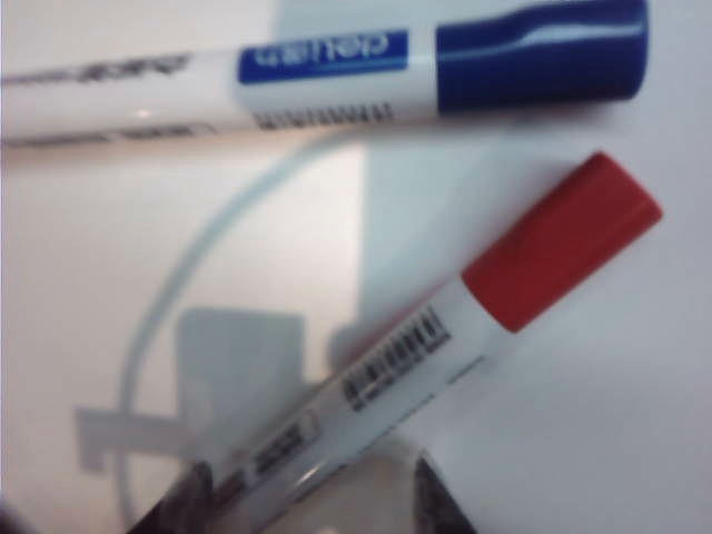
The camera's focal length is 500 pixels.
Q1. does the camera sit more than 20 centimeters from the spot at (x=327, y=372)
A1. No.

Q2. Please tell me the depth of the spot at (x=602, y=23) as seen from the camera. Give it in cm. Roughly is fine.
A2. The depth is 8 centimeters.

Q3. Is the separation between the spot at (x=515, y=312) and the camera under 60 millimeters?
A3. No.

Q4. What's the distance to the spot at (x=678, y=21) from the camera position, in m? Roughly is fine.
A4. Depth: 0.09 meters.

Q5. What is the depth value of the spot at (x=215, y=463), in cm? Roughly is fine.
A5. About 12 centimeters from the camera.

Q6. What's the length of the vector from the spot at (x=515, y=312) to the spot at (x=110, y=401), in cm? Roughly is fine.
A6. My estimate is 10 centimeters.

